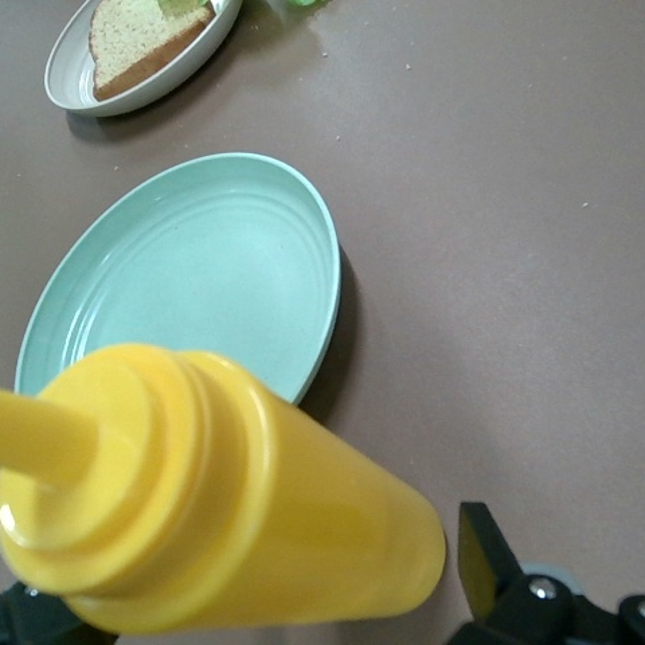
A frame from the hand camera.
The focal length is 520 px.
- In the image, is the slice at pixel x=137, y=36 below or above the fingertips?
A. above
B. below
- A. above
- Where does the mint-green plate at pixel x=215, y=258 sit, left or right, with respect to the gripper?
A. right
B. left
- B. left
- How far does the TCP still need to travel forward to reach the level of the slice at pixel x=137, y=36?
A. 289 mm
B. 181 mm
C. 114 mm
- A. 289 mm
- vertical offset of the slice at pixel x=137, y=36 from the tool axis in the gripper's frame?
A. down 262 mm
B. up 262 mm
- B. up 262 mm
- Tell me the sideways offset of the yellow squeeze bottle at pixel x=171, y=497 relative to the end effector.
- left 14 mm
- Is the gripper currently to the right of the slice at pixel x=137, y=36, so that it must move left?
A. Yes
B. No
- A. Yes
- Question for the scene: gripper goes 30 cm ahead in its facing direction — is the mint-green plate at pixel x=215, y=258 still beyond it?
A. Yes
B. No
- B. No
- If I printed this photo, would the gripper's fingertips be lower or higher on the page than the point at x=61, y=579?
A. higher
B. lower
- A. higher
